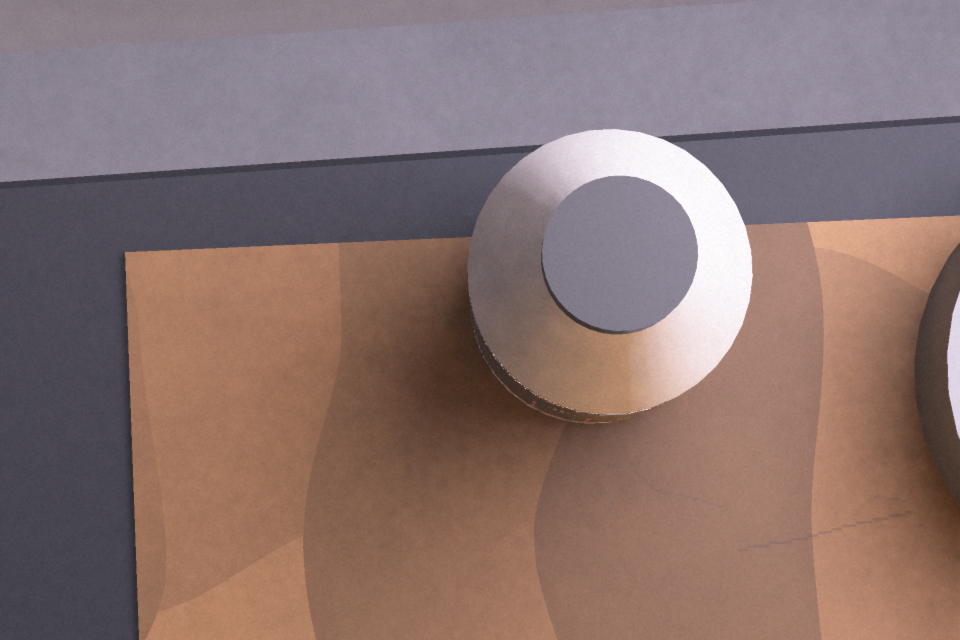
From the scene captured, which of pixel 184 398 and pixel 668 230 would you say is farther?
pixel 184 398

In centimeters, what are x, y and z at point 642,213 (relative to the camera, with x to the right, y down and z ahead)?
(3.1, -2.0, 52.3)

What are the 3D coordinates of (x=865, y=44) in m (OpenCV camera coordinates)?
(0.224, -0.160, 1.583)

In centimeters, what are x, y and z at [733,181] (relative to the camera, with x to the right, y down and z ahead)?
(6.2, -3.4, 67.1)

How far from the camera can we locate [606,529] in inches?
26.15

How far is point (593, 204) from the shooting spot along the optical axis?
52.3 cm

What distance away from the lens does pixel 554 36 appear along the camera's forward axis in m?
1.58

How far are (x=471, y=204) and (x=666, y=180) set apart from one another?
0.413 feet

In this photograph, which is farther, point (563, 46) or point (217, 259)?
point (563, 46)

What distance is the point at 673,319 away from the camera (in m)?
0.54

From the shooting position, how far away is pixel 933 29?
5.193ft

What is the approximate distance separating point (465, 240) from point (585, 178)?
0.405 ft

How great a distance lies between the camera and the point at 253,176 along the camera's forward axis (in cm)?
67.2

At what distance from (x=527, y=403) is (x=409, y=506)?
1.61 inches

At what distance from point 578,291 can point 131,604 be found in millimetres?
192

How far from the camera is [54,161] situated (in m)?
1.58

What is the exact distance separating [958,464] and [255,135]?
0.99m

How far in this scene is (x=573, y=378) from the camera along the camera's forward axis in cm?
55.6

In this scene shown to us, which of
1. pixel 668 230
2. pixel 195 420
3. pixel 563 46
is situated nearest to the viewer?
pixel 668 230

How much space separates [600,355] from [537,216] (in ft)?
0.10

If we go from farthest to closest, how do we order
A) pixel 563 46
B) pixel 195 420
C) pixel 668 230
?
pixel 563 46 > pixel 195 420 > pixel 668 230

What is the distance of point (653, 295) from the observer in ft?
1.71

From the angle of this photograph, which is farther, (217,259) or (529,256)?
(217,259)
